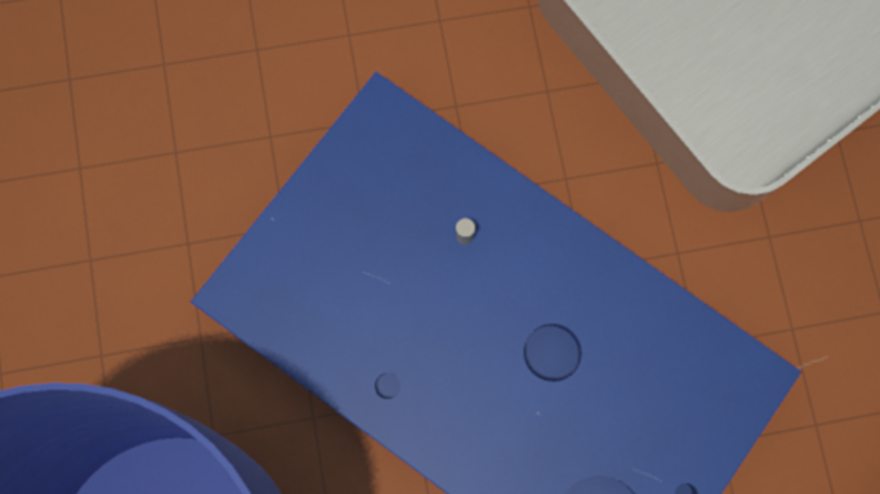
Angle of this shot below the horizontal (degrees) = 77°
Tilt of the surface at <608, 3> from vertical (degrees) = 90°
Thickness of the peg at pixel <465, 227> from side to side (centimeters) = 0.7 cm
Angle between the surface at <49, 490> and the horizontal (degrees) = 78°
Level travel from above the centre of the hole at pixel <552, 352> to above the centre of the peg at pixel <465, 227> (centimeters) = 5.7 cm
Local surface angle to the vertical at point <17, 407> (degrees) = 7°
